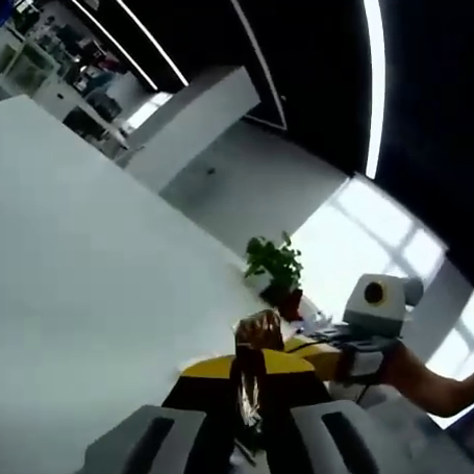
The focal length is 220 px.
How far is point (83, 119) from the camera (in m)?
2.041
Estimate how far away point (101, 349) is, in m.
0.165
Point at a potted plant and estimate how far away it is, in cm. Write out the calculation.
Pixel: (269, 259)
Endpoints: (245, 275), (300, 277)
Size in the image = √((300 − 245)² + (277 − 275)²) = 55 px
Actual size ≈ 29.4 cm
Distance = focal length × actual size ÷ size in the image = 220 × 29.4 ÷ 55 = 117.6 cm
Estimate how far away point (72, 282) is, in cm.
19.4
